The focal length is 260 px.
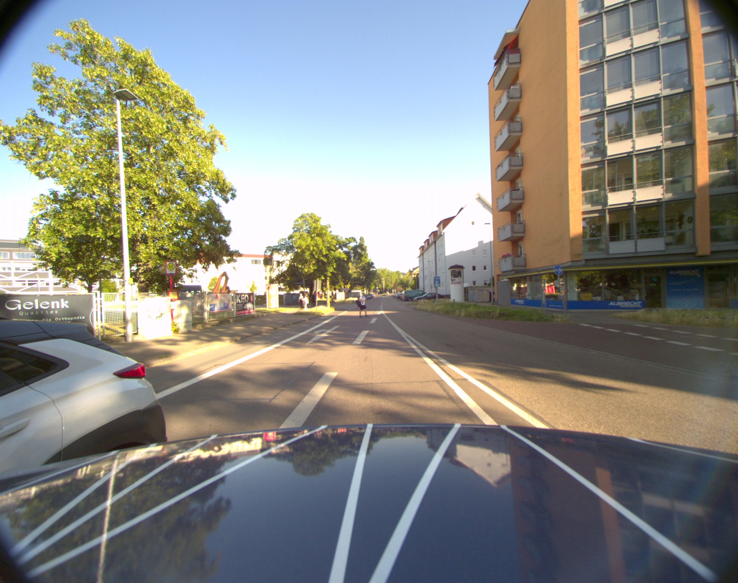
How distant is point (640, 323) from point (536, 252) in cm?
904

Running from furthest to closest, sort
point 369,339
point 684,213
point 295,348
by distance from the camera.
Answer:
point 684,213 > point 369,339 > point 295,348

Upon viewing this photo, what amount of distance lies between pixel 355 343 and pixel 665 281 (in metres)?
18.3

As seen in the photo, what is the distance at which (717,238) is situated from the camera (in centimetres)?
1326

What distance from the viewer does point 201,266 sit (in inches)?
657

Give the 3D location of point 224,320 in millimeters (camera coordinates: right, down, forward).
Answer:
(-8882, 1587, 15759)

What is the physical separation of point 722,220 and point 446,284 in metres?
34.1

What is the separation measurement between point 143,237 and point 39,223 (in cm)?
333

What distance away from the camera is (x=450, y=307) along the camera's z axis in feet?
66.1

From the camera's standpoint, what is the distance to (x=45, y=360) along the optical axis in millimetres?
1496

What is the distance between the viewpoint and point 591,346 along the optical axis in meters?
7.83

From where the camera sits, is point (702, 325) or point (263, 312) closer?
point (702, 325)

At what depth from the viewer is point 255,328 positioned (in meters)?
13.4

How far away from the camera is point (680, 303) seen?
14.5 meters

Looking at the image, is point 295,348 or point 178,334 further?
point 178,334

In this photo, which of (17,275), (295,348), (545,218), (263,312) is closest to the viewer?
(295,348)

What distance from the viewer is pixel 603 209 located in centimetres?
1466

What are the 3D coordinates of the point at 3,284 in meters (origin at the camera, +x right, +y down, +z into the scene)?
(-87.40, -2.39, 61.76)

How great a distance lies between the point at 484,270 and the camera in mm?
46889

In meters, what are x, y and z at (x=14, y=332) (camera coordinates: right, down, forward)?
(-9.32, 0.98, 6.78)

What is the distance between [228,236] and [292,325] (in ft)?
19.5

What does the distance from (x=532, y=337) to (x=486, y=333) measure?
1.66m
